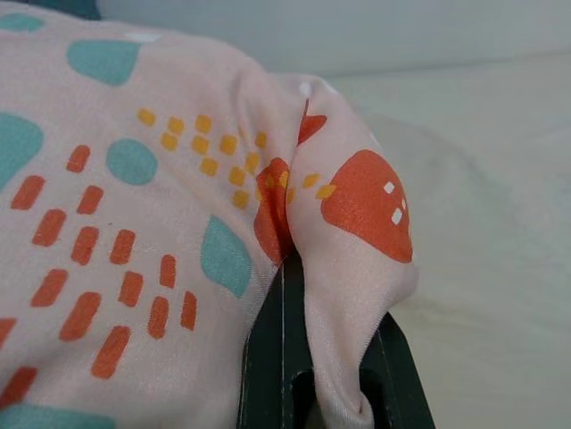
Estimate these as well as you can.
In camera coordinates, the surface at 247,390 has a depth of 61 mm.
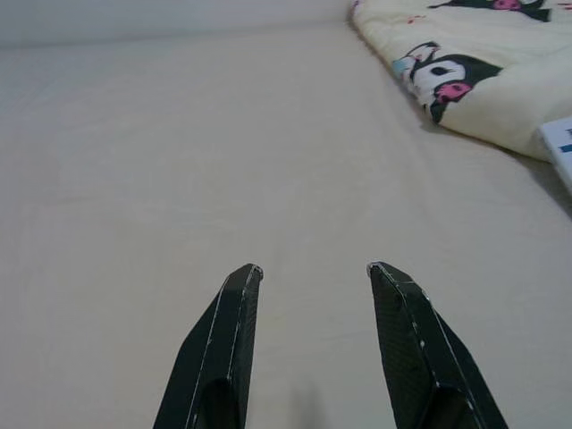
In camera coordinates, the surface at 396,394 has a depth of 85 mm.
